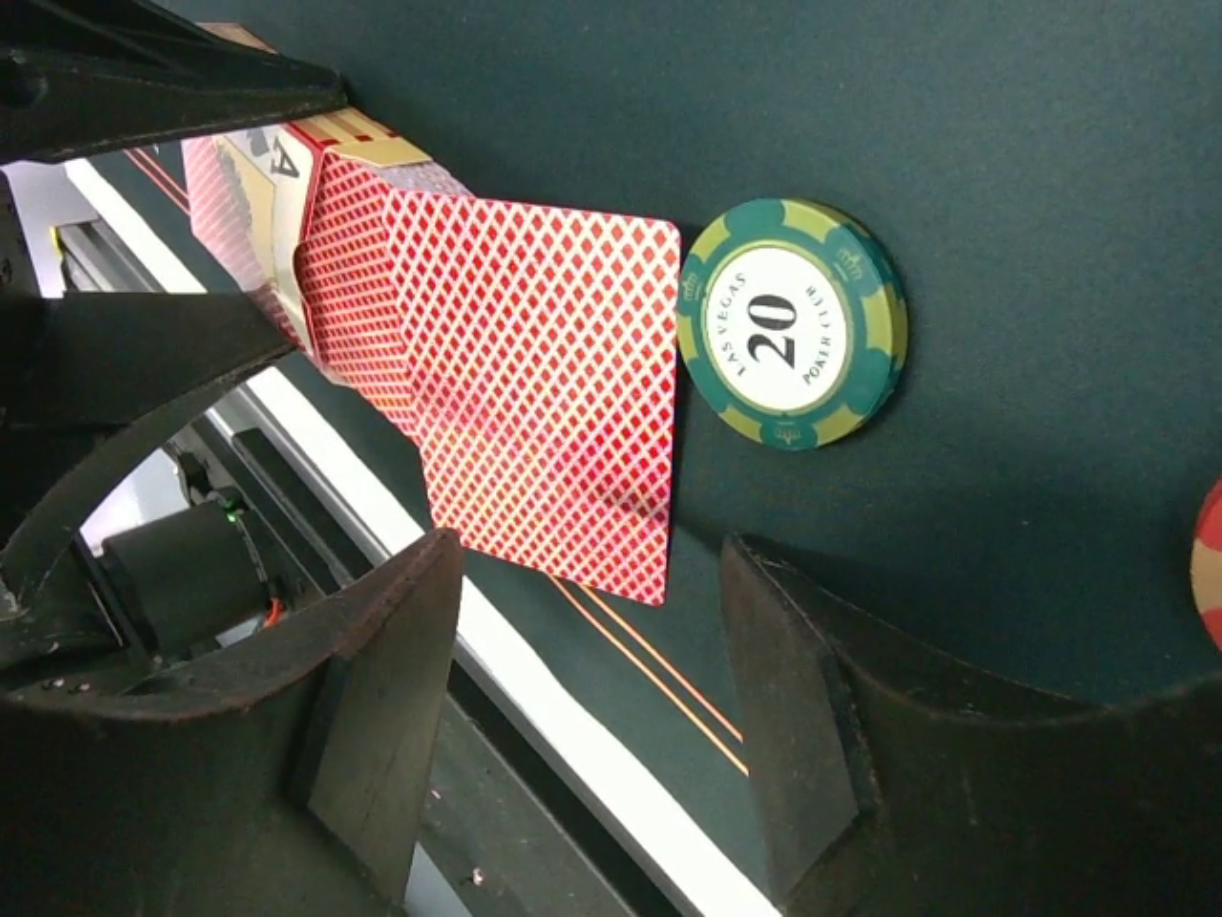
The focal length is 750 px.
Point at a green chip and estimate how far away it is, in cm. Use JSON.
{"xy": [791, 300], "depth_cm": 11.6}
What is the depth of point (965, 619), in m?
0.119
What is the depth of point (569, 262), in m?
0.139
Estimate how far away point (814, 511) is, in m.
0.133
